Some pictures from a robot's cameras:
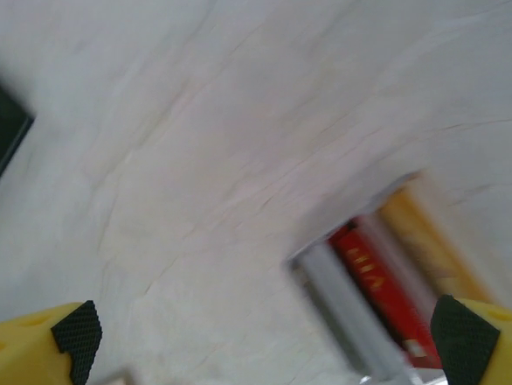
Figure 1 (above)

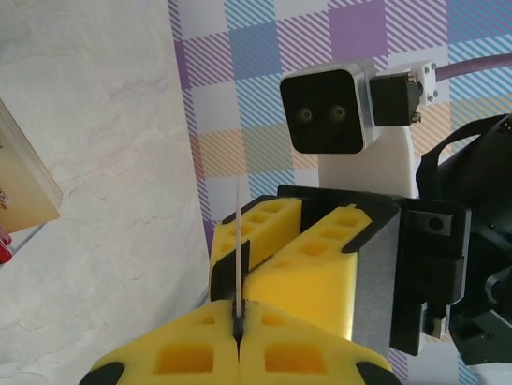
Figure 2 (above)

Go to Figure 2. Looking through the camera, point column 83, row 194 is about 36.6 cm away.
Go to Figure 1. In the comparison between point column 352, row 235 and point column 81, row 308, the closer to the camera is point column 81, row 308.
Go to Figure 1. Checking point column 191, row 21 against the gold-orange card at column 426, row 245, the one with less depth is the gold-orange card at column 426, row 245.
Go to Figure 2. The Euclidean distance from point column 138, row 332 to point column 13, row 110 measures 29.2 cm.
